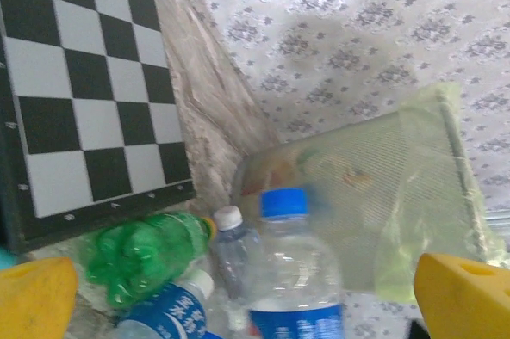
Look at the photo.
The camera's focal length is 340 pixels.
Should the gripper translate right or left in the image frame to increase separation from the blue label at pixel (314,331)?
left
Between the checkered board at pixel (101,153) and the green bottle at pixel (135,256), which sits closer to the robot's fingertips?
green bottle
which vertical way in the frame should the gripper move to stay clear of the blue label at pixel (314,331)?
up
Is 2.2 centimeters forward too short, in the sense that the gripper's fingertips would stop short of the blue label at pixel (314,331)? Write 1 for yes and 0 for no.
1
